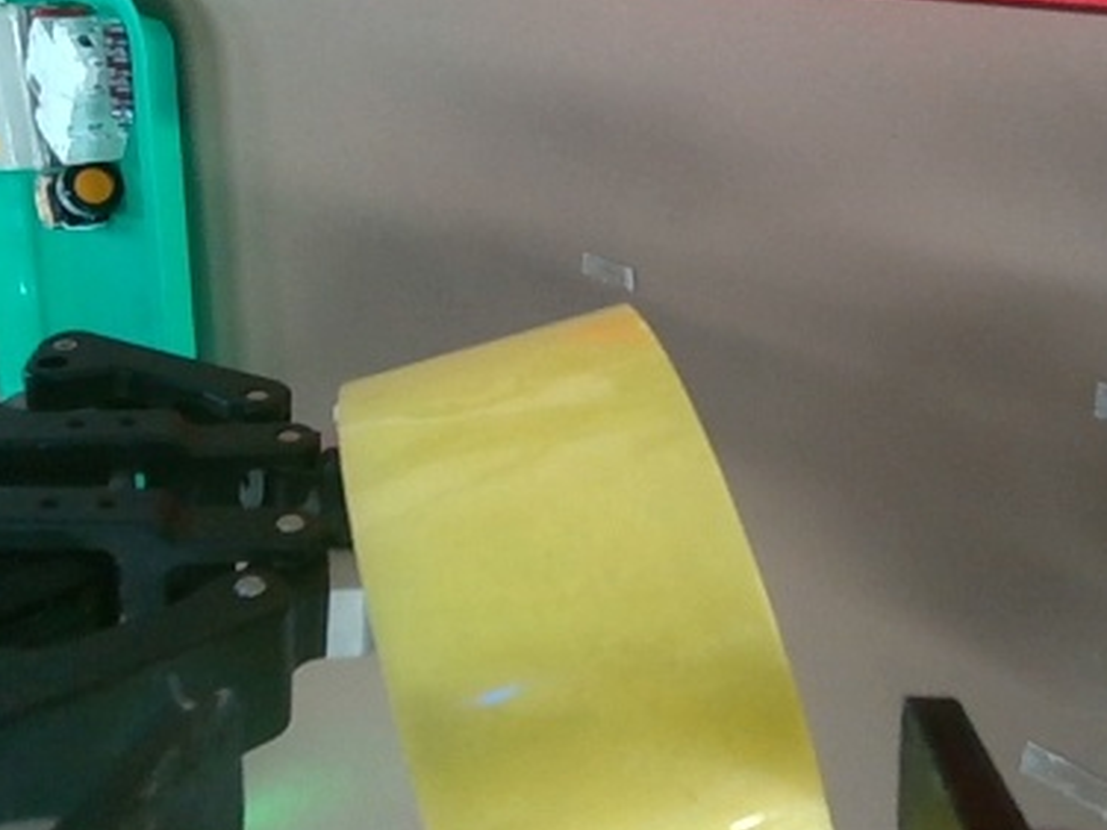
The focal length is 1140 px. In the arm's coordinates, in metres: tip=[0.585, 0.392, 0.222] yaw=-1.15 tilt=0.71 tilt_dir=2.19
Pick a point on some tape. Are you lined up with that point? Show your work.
Tape: pixel (593, 628)
Going straight down, the gripper lands at: (701, 642)
Offset right in the picture ≈ -0.015 m
Offset up in the picture ≈ 0.002 m
Picture right, in the arm's axes = (cos(yaw), sin(yaw)) = (cos(-1.15), sin(-1.15)) = (0.408, -0.913)
Picture up, in the arm's axes = (-sin(yaw), cos(yaw)) = (0.913, 0.408)
Move = offset right · picture right + offset up · picture up = -0.015 · (0.408, -0.913) + 0.002 · (0.913, 0.408) = (-0.004, 0.015) m
Goal = tip + move = (0.585, 0.392) + (-0.004, 0.015) = (0.581, 0.407) m
Distance to move = √((-0.004)² + 0.015²) = 0.016 m
Lined up (within 0.02 m)? 0.016 < 0.02, so yes
